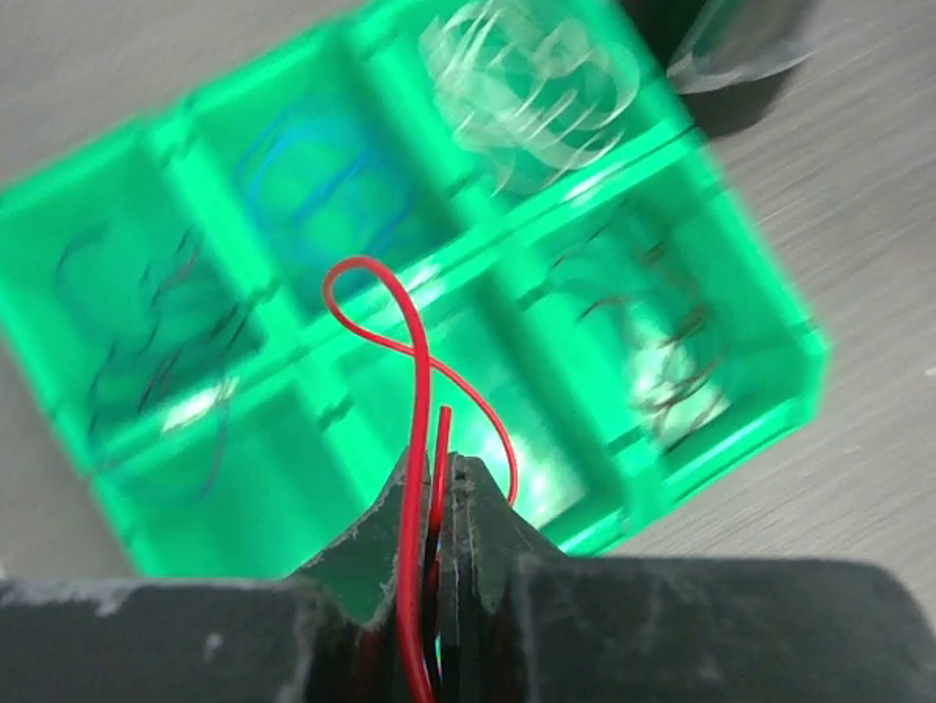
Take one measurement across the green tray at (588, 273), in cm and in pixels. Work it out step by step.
Physical size ≈ 36.3 cm
Edge pixels: (95, 488), (702, 145)
Size in the image = √((702 - 95)² + (488 - 145)²) = 697 px
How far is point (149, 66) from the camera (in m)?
0.434
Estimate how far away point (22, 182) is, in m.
0.385
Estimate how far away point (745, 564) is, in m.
0.035
